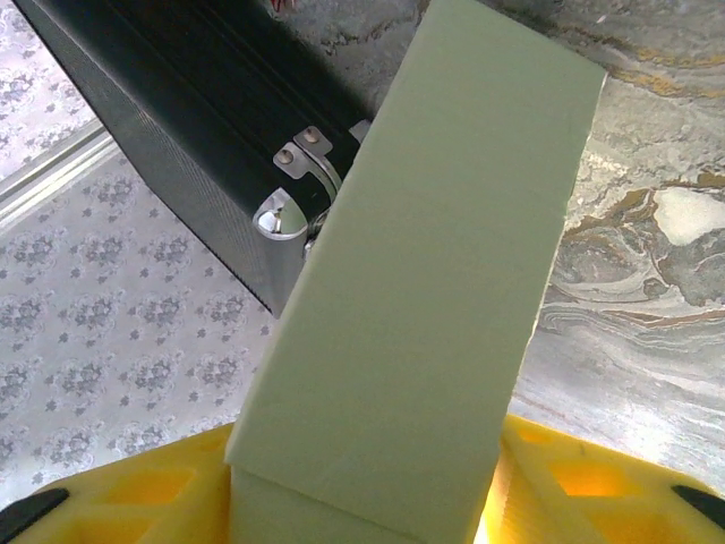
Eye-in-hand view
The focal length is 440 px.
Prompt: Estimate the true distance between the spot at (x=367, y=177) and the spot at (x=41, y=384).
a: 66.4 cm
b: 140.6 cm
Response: a

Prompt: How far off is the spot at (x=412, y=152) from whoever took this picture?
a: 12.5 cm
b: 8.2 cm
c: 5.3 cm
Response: b

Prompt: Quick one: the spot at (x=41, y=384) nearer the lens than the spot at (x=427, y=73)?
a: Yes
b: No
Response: b

